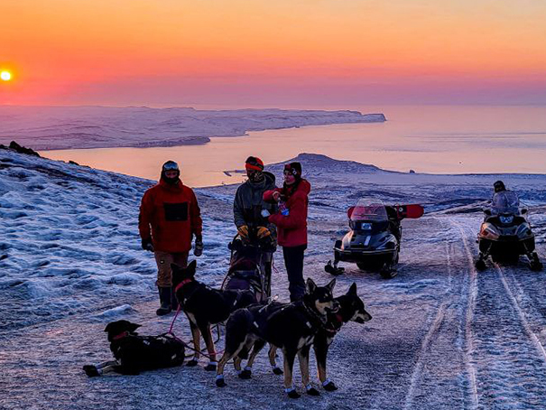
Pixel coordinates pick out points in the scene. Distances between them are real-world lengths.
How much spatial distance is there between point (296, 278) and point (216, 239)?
8.33 metres

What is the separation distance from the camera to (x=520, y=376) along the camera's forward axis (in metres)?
6.62

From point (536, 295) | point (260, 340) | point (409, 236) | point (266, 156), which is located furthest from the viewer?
point (266, 156)

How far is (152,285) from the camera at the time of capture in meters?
11.9

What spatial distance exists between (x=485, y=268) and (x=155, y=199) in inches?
303

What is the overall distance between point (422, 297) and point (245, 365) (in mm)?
5024

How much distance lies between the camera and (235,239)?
879cm

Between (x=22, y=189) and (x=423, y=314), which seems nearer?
(x=423, y=314)

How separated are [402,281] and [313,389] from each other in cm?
684

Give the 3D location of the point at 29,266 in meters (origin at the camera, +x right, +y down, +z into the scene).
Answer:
(-4.73, 1.21, 12.30)

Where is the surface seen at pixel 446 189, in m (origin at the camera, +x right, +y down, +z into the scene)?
(13.51, -1.22, 49.04)

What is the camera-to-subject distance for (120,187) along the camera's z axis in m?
26.2

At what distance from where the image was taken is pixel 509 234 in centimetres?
1308

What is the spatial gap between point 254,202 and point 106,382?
3361 mm

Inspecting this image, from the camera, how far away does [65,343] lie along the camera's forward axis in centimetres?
803

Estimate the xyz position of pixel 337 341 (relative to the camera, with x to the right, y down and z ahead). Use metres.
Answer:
(0.84, 1.79, 8.18)

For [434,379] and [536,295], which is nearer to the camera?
[434,379]

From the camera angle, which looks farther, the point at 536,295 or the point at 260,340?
the point at 536,295

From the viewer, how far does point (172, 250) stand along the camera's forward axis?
902 cm

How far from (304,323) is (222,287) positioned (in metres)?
1.99

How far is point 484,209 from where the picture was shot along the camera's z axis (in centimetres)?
1430

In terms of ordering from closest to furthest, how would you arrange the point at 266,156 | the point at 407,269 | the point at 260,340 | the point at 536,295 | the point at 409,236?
the point at 260,340 < the point at 536,295 < the point at 407,269 < the point at 409,236 < the point at 266,156

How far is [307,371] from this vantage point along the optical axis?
608 cm
